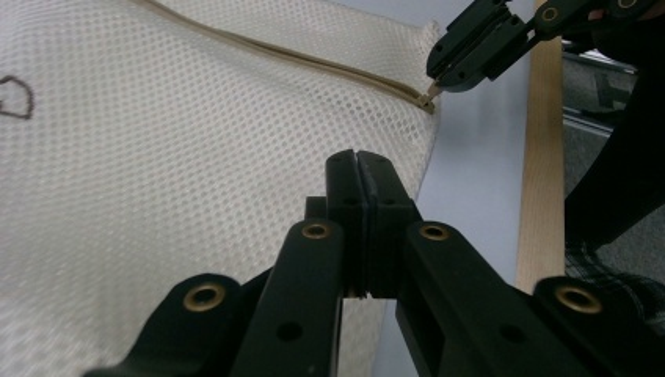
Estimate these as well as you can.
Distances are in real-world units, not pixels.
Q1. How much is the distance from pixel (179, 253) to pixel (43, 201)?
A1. 5.5 cm.

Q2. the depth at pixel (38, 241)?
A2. 11.6 cm.

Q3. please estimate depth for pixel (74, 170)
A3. 13.7 cm.

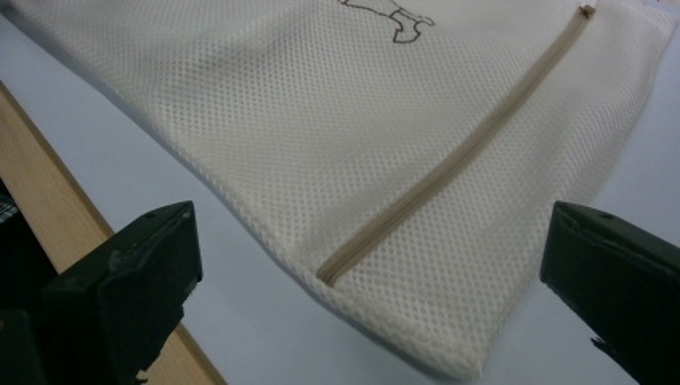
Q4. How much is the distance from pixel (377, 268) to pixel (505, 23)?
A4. 24.9 cm.

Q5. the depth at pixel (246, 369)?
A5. 14.6 cm.

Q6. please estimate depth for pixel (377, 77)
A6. 24.9 cm.

